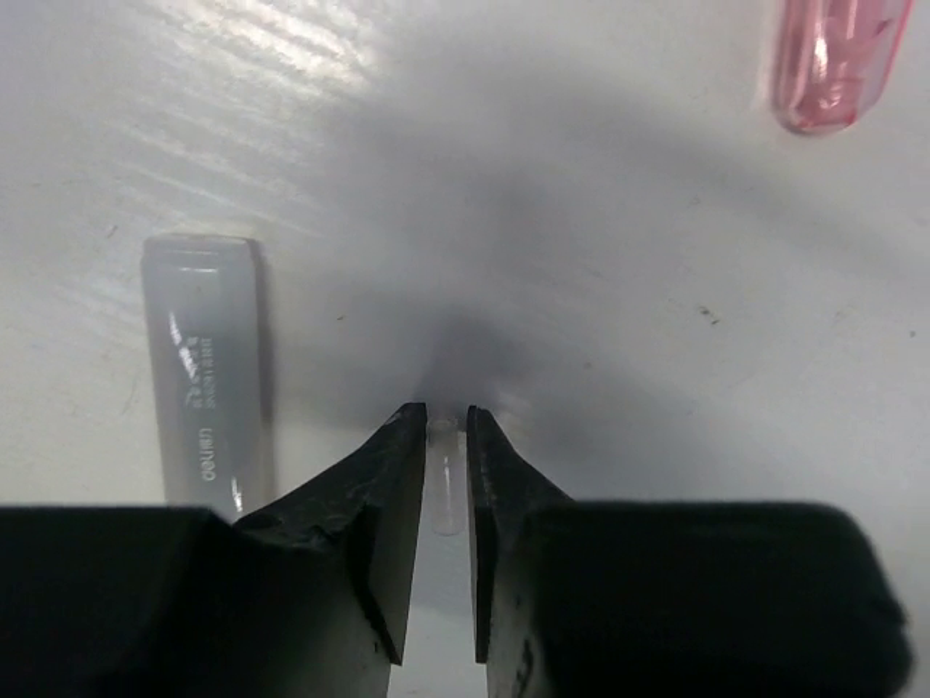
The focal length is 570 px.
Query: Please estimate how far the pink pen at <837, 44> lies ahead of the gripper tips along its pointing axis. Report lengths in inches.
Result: 1.7 inches.
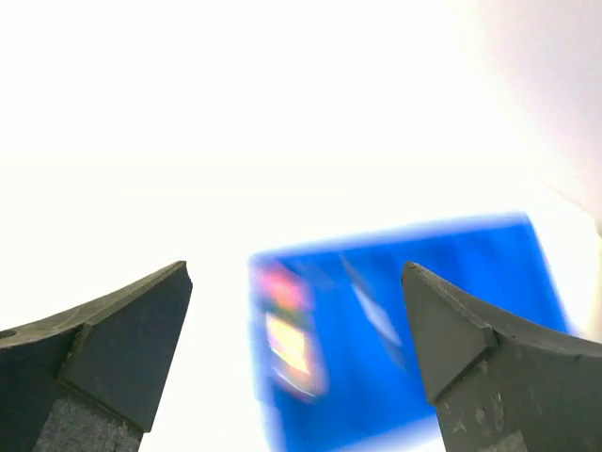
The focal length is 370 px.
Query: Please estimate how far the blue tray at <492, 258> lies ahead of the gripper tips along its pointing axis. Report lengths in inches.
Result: 7.7 inches.
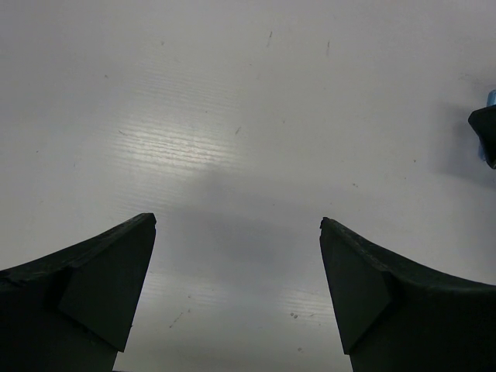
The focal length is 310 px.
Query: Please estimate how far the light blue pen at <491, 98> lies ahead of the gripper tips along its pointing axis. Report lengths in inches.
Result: 8.8 inches.
